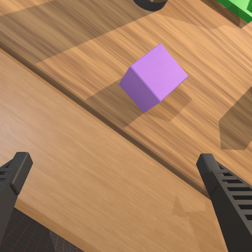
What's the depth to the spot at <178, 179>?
889 mm
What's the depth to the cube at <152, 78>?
189 mm
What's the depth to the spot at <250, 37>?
311 mm
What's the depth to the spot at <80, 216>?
738 mm
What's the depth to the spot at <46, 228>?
690 mm
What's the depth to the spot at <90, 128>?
813 mm
